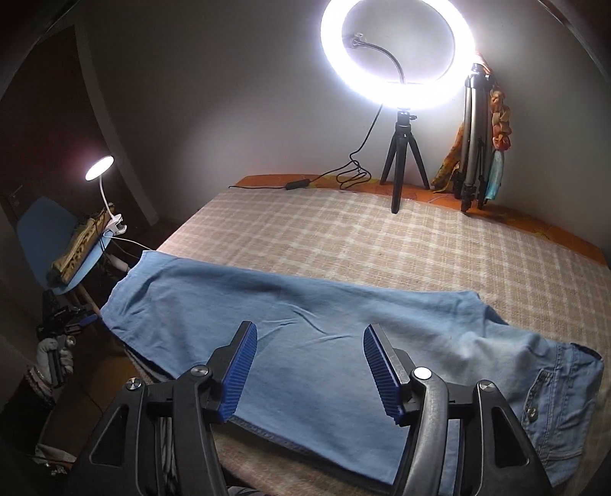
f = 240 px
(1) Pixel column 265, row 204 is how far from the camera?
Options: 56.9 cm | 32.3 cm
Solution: 56.9 cm
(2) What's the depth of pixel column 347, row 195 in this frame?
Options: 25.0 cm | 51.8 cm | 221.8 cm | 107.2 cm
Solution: 51.8 cm
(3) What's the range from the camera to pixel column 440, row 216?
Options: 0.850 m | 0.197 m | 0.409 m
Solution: 0.409 m
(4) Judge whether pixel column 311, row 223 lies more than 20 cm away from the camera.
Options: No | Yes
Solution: Yes
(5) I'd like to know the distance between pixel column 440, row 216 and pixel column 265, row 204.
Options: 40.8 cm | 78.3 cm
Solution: 40.8 cm
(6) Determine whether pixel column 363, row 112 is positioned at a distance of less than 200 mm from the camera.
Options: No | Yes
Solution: No
